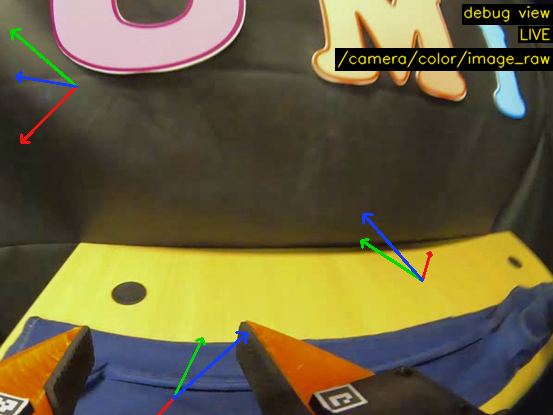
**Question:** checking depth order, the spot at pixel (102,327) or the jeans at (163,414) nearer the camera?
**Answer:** Weighing the spot at pixel (102,327) against the jeans at (163,414) for camera distance, the nearer is the jeans at (163,414).

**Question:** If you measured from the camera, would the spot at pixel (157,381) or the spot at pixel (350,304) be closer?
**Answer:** Comparing the spot at pixel (157,381) and the spot at pixel (350,304), the smaller distance from the camera belongs to the spot at pixel (157,381).

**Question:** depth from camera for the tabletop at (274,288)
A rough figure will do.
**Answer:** From the viewpoint of this photo, the tabletop at (274,288) is 17 inches away.

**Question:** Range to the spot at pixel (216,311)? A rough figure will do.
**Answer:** The distance between the camera and the spot at pixel (216,311) comes out to 15 inches.

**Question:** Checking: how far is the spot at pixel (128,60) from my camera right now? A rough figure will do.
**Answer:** The spot at pixel (128,60) has a depth from the camera of 12 inches.

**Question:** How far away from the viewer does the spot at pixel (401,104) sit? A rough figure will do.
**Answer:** From where the picture was taken, the spot at pixel (401,104) is about 17 inches away.

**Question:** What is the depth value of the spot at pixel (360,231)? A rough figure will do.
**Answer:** The depth at the spot at pixel (360,231) is 22 inches.

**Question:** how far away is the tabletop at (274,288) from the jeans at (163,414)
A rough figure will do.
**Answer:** Measured point to point, the jeans at (163,414) and the tabletop at (274,288) are 10 inches apart.

